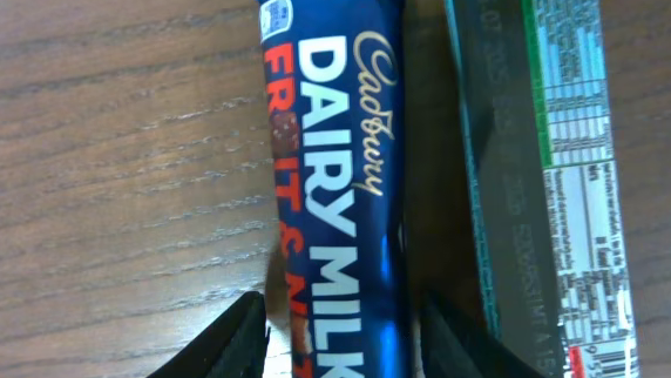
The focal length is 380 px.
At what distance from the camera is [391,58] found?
0.079 meters

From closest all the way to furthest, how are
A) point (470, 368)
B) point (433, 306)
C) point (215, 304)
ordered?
1. point (470, 368)
2. point (433, 306)
3. point (215, 304)

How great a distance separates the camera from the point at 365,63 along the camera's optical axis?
0.077 meters

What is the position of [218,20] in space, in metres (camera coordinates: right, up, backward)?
(-0.030, 0.044, -0.098)

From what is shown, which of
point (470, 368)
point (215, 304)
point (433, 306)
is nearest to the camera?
point (470, 368)

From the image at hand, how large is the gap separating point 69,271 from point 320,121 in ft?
0.288

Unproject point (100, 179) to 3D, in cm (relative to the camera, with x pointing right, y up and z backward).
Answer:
(-6.5, 0.3, -10.5)

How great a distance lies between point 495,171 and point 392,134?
0.071 ft

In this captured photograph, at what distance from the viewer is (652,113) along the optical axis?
8.8 cm

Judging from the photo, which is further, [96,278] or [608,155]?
[96,278]

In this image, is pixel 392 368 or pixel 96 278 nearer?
pixel 392 368

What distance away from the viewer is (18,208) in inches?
4.29

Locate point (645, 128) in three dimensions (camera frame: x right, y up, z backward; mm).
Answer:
(74, 14, -89)

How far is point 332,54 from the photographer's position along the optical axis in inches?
3.01

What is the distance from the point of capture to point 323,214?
7.8cm

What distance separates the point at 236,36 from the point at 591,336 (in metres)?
0.104

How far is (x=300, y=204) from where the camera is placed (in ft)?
0.258

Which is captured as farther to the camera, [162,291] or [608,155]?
[162,291]

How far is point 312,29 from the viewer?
77 mm

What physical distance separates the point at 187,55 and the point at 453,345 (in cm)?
9.3

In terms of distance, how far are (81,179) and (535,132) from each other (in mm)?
115

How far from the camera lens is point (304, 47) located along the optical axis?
77mm
